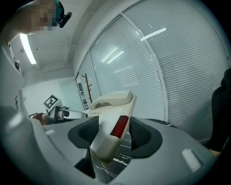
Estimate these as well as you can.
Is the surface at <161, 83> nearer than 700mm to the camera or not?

Yep.

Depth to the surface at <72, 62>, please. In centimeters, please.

It's 237.9cm away.

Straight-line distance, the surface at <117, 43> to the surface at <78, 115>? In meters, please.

~0.988m

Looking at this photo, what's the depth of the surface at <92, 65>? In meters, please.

It's 1.193m away.

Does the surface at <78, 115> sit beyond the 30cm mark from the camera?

Nope.

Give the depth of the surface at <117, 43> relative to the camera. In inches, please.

About 27.0in from the camera.

